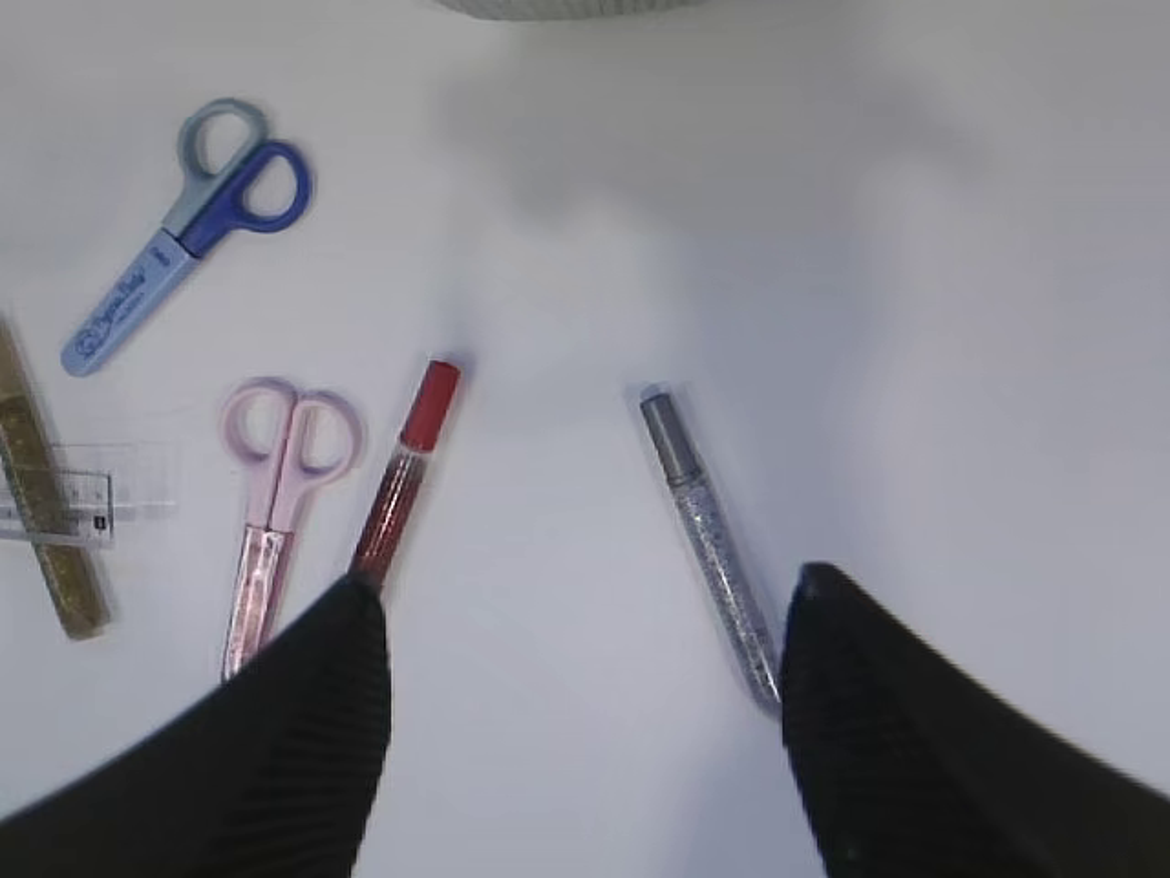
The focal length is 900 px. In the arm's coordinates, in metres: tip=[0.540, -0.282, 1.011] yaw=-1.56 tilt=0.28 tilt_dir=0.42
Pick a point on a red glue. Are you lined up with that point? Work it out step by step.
Red glue: pixel (404, 476)
Spot straight below the gripper: (635, 375)
Error right in the image: about -0.085 m
Error up in the image: about -0.036 m
Image right, in the arm's axes = (cos(yaw), sin(yaw)) = (cos(-1.56), sin(-1.56)) = (0.011, -1.000)
Image up, in the arm's axes = (-sin(yaw), cos(yaw)) = (1.000, 0.011)
Move = error right * image right + error up * image up = -0.085 * (0.011, -1.000) + (-0.036) * (1.000, 0.011) = (-0.037, 0.085) m
Target = tip + move = (0.540, -0.282) + (-0.037, 0.085) = (0.503, -0.197) m
Distance to move = sqrt((-0.037)^2 + 0.085^2) = 0.093 m
Lined up (within 0.02 m)? 0.093 >= 0.02, so no
